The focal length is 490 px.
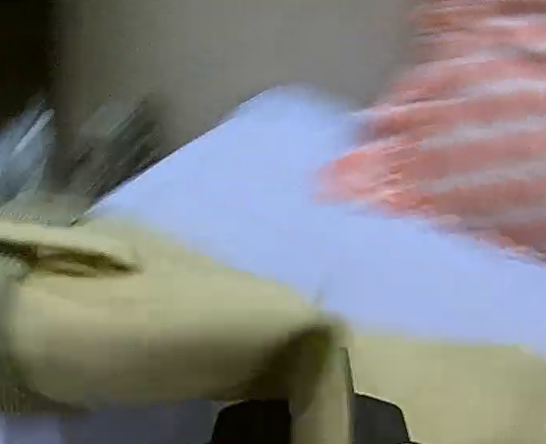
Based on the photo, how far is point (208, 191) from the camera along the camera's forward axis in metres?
0.403

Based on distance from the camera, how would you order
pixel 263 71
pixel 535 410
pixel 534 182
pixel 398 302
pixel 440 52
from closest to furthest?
pixel 535 410, pixel 398 302, pixel 534 182, pixel 440 52, pixel 263 71

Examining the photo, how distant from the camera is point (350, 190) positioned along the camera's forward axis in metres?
0.442

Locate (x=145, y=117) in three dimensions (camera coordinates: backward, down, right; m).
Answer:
(-0.793, -0.174, -0.214)

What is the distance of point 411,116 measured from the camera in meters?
0.463

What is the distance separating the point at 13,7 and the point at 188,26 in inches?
10.77

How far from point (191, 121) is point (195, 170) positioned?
37.8cm

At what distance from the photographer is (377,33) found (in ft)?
1.965

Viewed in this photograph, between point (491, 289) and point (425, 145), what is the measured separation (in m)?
0.152

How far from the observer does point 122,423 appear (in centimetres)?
21.3

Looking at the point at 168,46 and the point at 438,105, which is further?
the point at 168,46

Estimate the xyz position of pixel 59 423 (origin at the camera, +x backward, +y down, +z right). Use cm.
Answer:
(-20.7, 9.5, -10.5)

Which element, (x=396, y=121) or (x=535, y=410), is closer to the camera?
(x=535, y=410)

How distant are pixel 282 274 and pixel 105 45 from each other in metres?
0.638

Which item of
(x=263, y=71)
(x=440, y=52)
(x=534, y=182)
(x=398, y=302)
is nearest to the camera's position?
(x=398, y=302)

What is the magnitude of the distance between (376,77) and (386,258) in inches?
13.38

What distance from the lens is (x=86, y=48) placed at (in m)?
0.800

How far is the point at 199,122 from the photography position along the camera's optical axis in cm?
77.4

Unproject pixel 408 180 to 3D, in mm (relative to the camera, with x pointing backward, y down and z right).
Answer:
(-451, -39, 127)

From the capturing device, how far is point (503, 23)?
425mm

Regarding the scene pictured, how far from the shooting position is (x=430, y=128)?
0.441 m

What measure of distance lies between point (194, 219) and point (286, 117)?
0.777 feet
